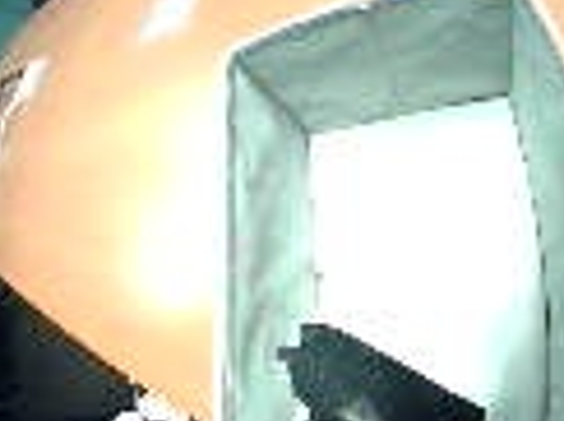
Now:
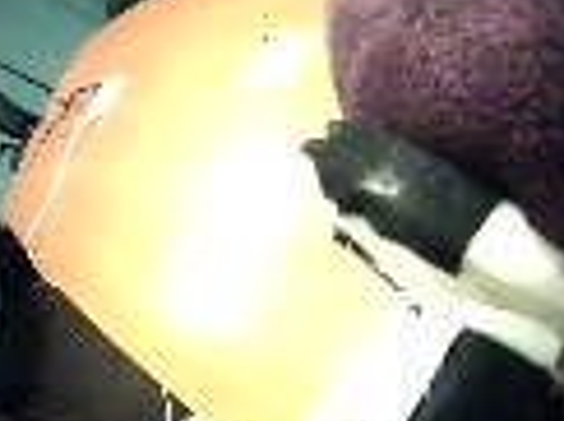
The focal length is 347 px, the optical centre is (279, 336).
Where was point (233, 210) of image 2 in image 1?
[131, 155]
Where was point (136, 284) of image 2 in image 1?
[55, 250]
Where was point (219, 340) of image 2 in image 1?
[125, 286]
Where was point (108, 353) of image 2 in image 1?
[64, 341]
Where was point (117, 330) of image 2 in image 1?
[43, 300]
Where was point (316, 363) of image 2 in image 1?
[212, 289]
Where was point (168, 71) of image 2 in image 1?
[80, 42]
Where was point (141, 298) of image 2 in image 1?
[59, 262]
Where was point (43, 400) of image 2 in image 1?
[18, 400]
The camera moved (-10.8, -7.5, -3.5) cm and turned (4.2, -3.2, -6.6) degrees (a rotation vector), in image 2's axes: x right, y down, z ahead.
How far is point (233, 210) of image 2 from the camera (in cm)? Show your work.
In image 1: (131, 155)
Lens distortion: too large to triangulate
Depth ≈ 61.7 cm
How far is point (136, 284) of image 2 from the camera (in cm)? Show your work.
In image 1: (55, 250)
Lens distortion: too large to triangulate
Depth ≈ 74.3 cm
